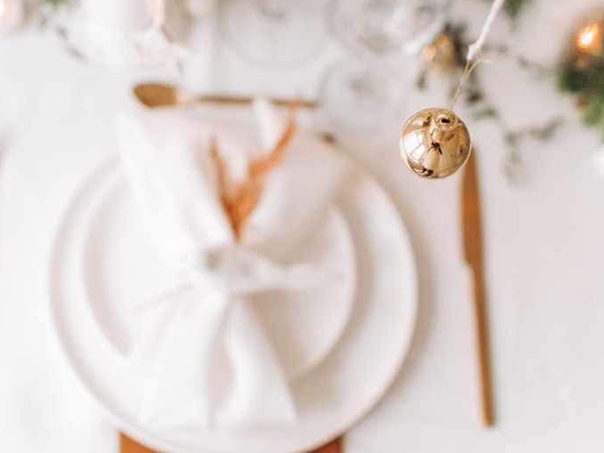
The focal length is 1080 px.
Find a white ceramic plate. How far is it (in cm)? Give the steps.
Location: (153, 280)
Endpoints: (73, 246), (349, 307)
Apparent size = sqrt((349 - 73)**2 + (307 - 246)**2) = 283 px
Real size ~ 20.7 cm
Distance = focal length * real size / apparent size = 1080 * 20.7 / 283 = 79.0 cm
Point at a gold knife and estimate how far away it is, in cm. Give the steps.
Location: (478, 280)
Endpoints: (473, 148), (489, 424)
Apparent size = sqrt((489 - 473)**2 + (424 - 148)**2) = 276 px
Real size ~ 20.9 cm
Distance = focal length * real size / apparent size = 1080 * 20.9 / 276 = 81.8 cm
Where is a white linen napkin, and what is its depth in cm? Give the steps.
Location: (219, 272)
Endpoints: (209, 426), (259, 100)
Apparent size = sqrt((259 - 209)**2 + (426 - 100)**2) = 330 px
Real size ~ 22.7 cm
Distance = focal length * real size / apparent size = 1080 * 22.7 / 330 = 74.3 cm
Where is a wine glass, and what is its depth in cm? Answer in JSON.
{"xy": [386, 11], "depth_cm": 85.5}
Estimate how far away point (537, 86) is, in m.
0.87
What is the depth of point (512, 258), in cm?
82.5
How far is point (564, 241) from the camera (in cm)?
83.1
